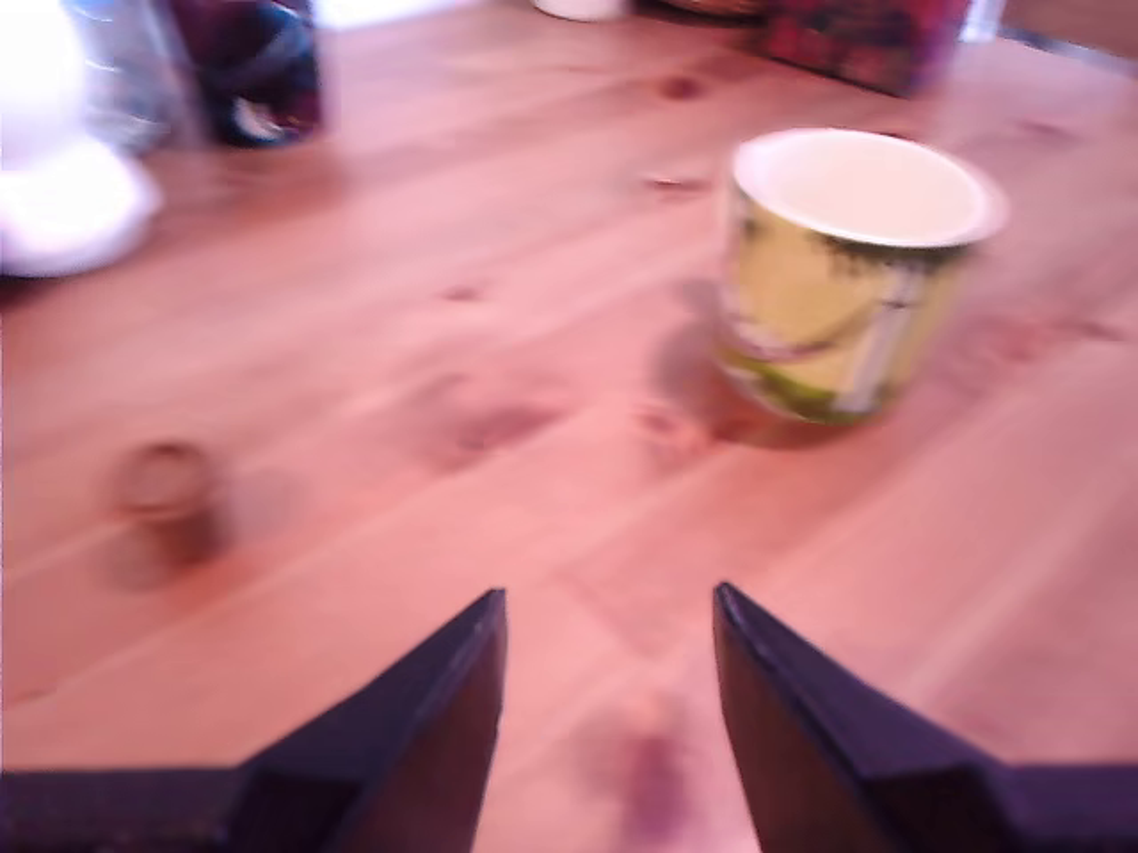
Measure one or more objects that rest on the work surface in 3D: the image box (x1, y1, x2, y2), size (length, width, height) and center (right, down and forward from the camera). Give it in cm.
small brown cylinder: [116, 441, 222, 565], [2.6, 2.4, 3.2], [-11.4, 2.6, 23.7] cm

